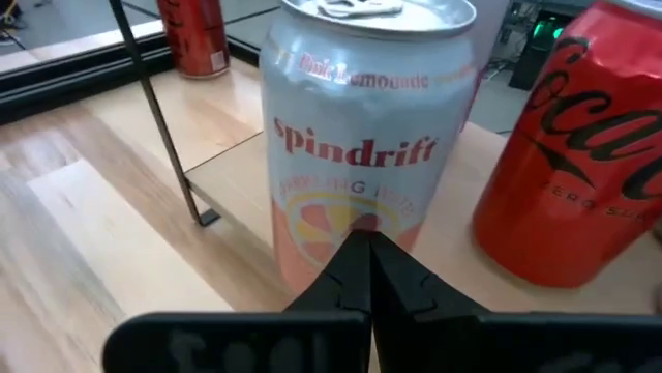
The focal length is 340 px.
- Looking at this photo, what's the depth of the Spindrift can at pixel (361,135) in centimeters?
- 8.9 cm.
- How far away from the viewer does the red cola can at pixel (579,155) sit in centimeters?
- 12.0 cm.
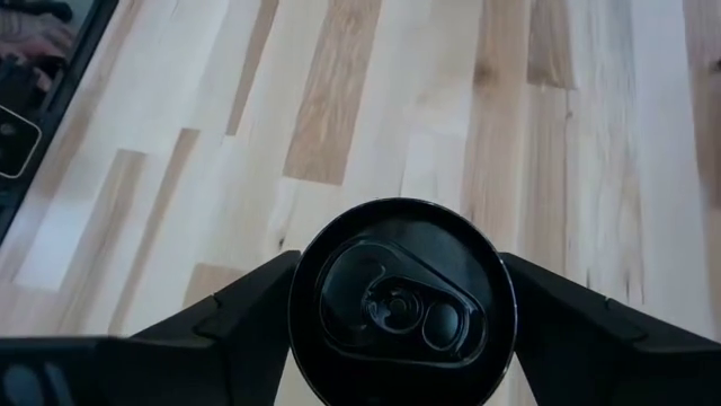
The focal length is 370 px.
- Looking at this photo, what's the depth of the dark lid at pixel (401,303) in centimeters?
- 8.8 cm.
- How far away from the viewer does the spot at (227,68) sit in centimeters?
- 31.2 cm.
